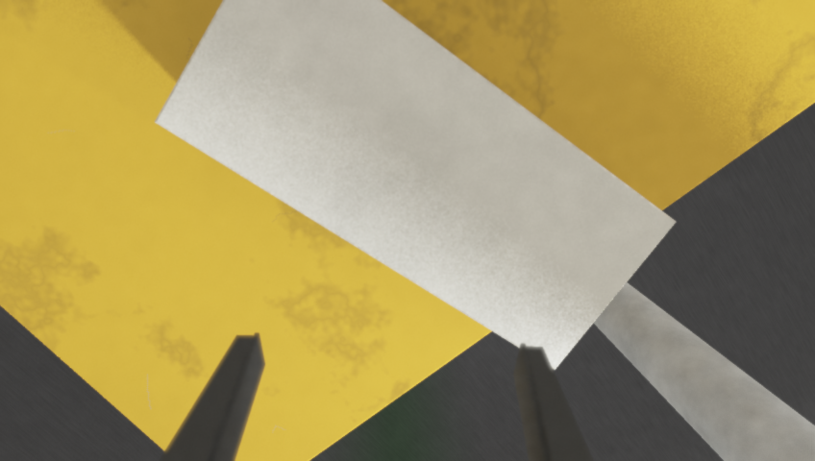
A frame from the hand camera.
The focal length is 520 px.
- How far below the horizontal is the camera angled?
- 74°.
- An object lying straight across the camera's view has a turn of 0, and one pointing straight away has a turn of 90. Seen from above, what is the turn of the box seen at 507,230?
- 35°.
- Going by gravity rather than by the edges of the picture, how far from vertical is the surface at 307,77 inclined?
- 90°.
